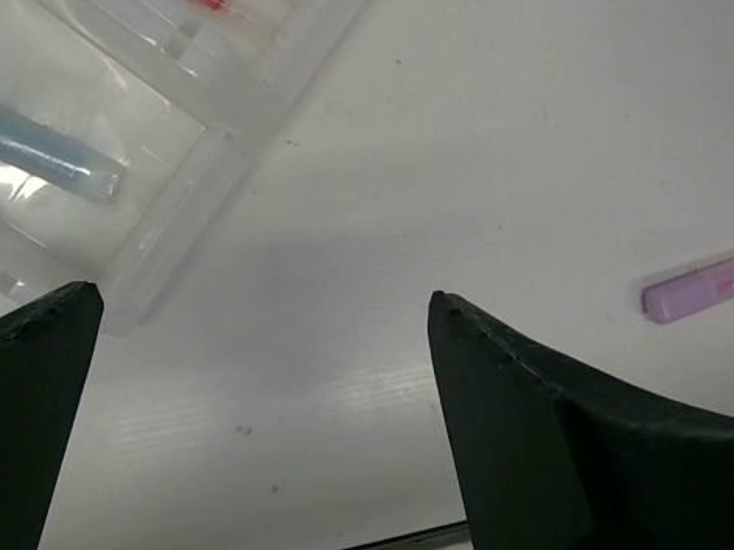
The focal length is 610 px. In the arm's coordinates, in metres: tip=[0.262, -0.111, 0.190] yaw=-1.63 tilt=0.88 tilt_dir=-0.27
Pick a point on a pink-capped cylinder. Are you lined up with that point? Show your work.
Pink-capped cylinder: at (700, 289)
Going straight down, the gripper lands at: (187, 254)
Offset right in the picture ≈ 0.327 m
Offset up in the picture ≈ -0.024 m
Picture right, in the arm's axes = (cos(yaw), sin(yaw)) = (cos(-1.63), sin(-1.63)) = (-0.059, -0.998)
Picture up, in the arm's axes = (-sin(yaw), cos(yaw)) = (0.998, -0.059)
Move = offset right × picture right + offset up × picture up = 0.327 × (-0.059, -0.998) + (-0.024) × (0.998, -0.059) = (-0.043, -0.325) m
Target = tip + move = (0.262, -0.111) + (-0.043, -0.325) = (0.219, -0.436) m
Distance to move = √((-0.043)² + (-0.325)²) = 0.328 m
Lined up (within 0.02 m)? 0.328 ≥ 0.02, so no
